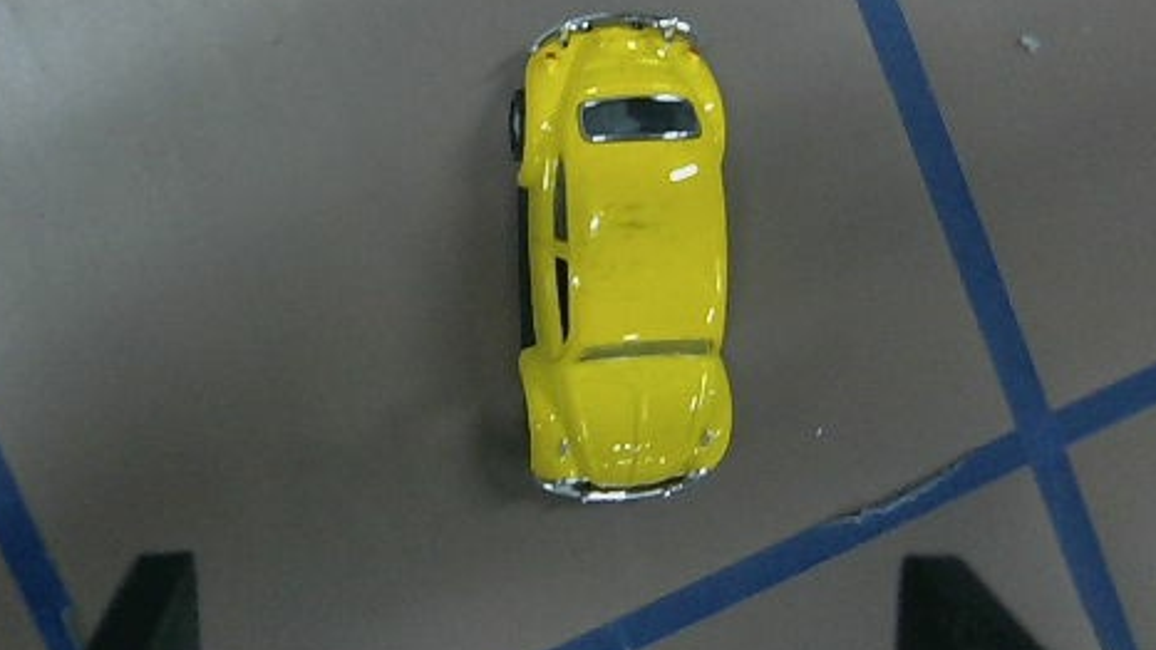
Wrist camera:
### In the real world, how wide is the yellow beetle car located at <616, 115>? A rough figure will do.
4 centimetres

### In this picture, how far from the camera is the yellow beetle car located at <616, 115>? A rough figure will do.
24 centimetres

